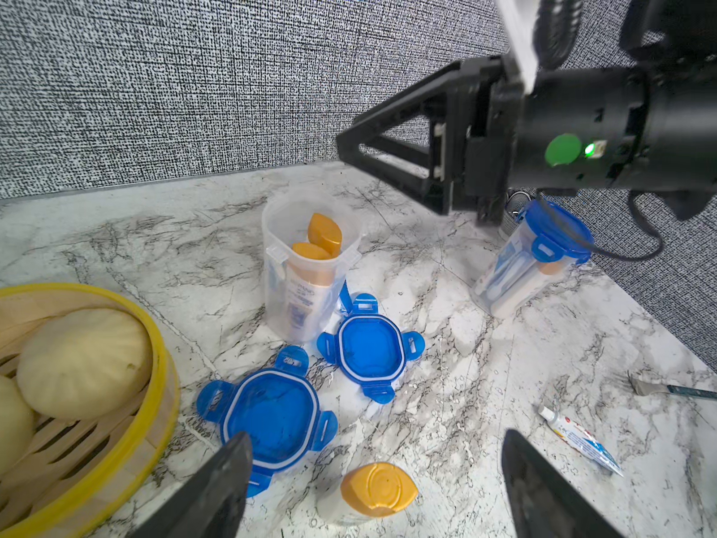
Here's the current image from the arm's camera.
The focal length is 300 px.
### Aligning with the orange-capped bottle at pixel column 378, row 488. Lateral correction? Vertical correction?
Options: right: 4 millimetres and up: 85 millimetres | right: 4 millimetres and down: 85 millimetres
right: 4 millimetres and down: 85 millimetres

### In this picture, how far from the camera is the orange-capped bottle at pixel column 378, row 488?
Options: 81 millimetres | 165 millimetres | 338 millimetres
165 millimetres

